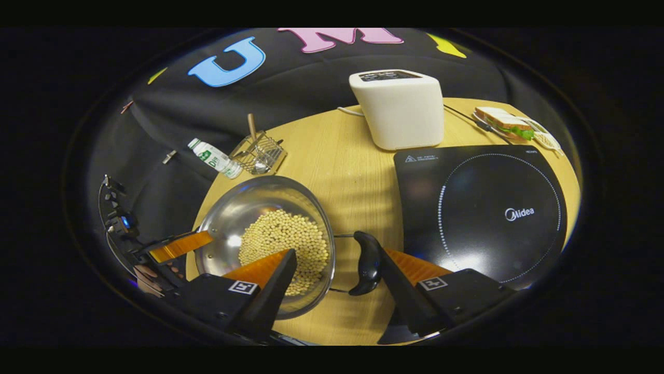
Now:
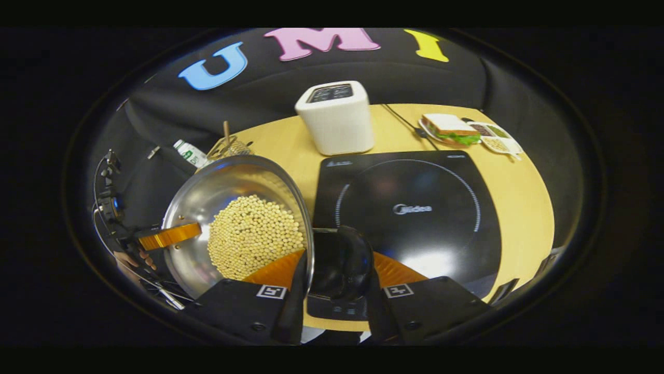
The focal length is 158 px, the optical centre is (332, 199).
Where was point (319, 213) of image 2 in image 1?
[417, 227]
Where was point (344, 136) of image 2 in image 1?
[415, 125]
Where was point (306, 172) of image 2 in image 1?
[364, 171]
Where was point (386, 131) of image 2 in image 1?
[444, 124]
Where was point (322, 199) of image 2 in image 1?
[417, 206]
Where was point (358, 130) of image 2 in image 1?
[430, 119]
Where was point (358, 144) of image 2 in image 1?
[429, 135]
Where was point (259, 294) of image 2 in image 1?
on the gripper
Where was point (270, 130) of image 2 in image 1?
[303, 126]
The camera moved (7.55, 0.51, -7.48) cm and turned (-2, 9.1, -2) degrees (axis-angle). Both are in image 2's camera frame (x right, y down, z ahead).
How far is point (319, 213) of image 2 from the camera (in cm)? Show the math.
In image 1: (417, 227)
Lens distortion: too large to triangulate
Depth by eye ≈ 21.8 cm
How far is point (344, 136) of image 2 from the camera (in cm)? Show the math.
In image 1: (415, 125)
Lens distortion: too large to triangulate
Depth by eye ≈ 26.7 cm
